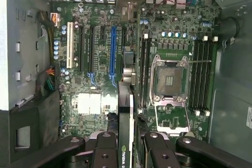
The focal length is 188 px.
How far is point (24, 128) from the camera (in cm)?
24.7
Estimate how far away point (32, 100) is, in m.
0.28
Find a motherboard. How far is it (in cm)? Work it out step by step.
Location: (94, 102)
Edges: (60, 67), (214, 68)
Size in pixels = sqrt((214 - 60)^2 + (68 - 67)^2) = 154 px
Real size ≈ 30.6 cm
Depth = focal length * real size / size in pixels = 188 * 30.6 / 154 = 37.4 cm
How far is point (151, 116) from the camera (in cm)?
38.2
